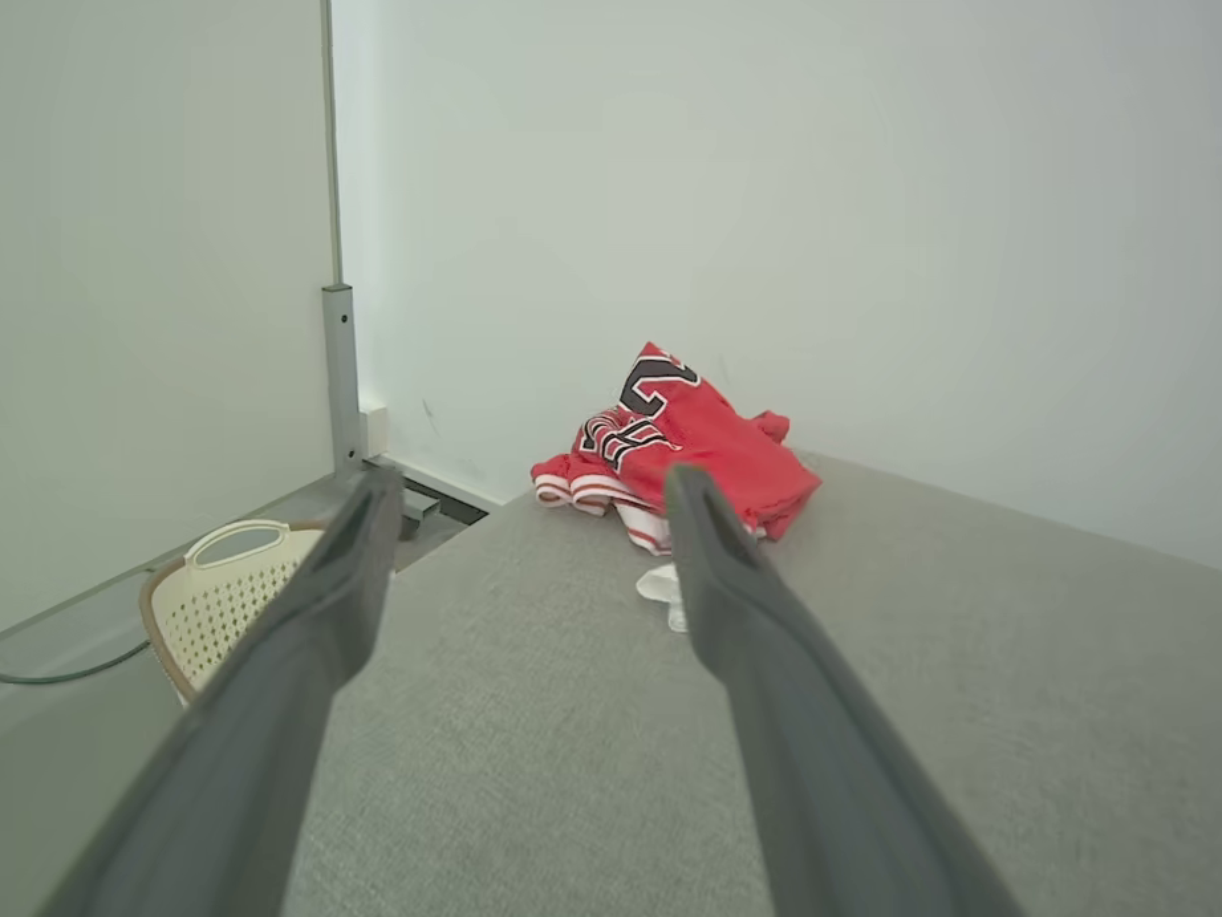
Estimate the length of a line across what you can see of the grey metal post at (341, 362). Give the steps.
Physical size ~ 29.3 cm
Opposite edges: (336, 285), (349, 474)
Size in the image = sqrt((349 - 336)**2 + (474 - 285)**2) = 189 px
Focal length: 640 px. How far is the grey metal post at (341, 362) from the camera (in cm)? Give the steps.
Distance from the camera = focal length * physical size / size in the image = 640 * 29.3 / 189 = 99.2 cm
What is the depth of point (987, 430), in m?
0.619
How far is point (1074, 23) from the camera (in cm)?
50.7
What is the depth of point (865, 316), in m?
0.653
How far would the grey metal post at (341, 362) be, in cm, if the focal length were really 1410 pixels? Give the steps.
Distance from the camera = focal length * physical size / size in the image = 1410 * 29.3 / 189 = 218.6 cm
